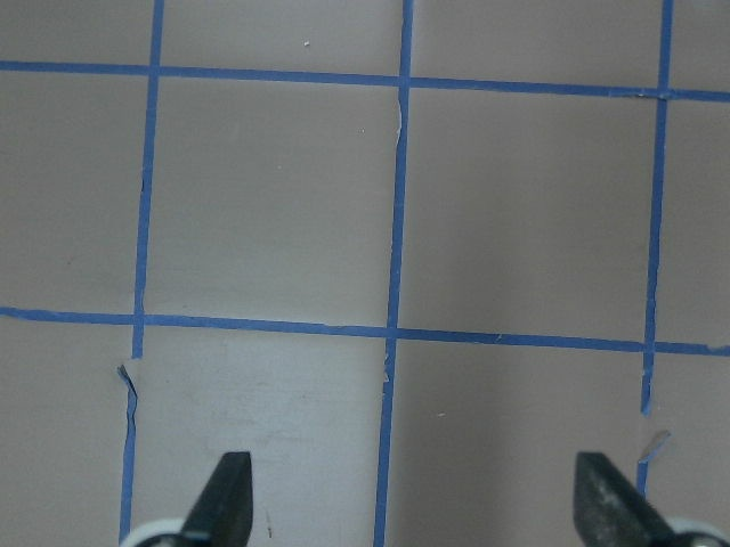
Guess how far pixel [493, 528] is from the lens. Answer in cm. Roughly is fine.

around 50 centimetres

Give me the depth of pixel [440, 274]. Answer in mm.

around 501 millimetres

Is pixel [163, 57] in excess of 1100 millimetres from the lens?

no

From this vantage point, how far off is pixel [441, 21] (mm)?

around 504 millimetres

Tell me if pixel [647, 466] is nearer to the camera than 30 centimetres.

no

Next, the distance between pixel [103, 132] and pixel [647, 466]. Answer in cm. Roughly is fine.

around 61 centimetres

